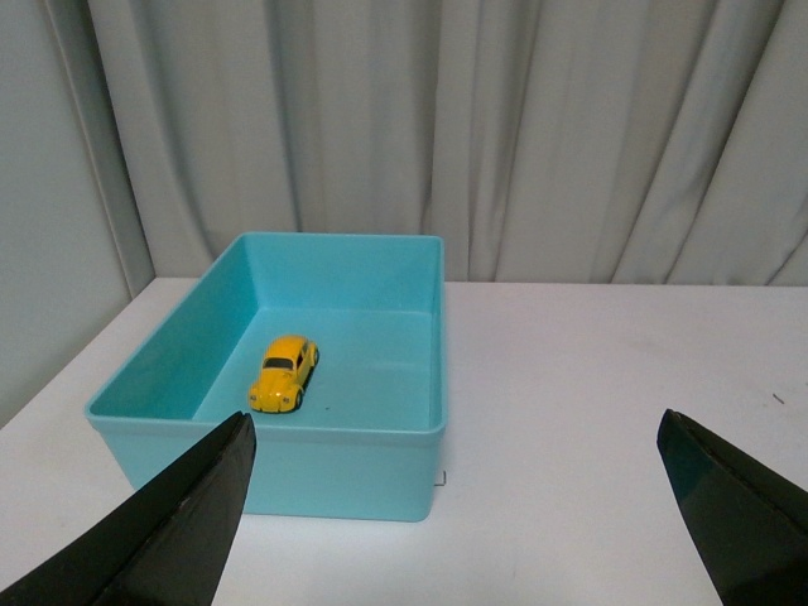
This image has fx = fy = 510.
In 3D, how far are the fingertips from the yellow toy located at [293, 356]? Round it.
38 centimeters
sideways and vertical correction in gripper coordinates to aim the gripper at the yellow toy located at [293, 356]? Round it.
11 centimeters to the left, 20 centimeters down
